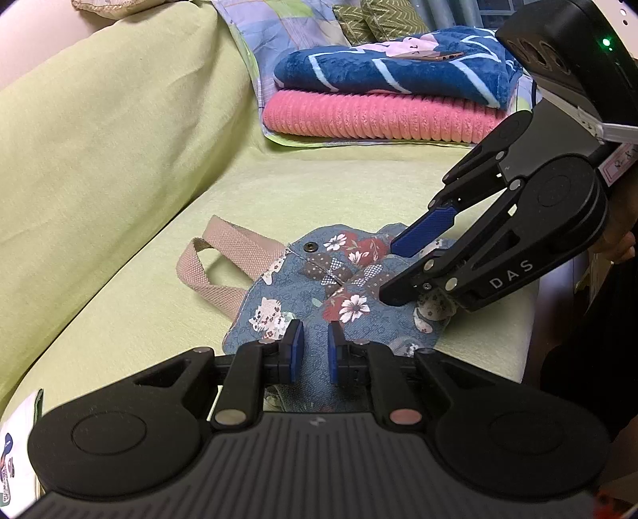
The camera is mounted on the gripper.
Q: Which is the more distant of the spot at (426,147) and the spot at (276,308)?
A: The spot at (426,147)
Q: How far do you reckon the spot at (276,308) is from the spot at (367,133) (cm)? Roughly is fine.
A: 40 centimeters
Q: What's the depth of the spot at (367,133) in this frame (cm)? Roughly is fine.
A: 49 centimeters
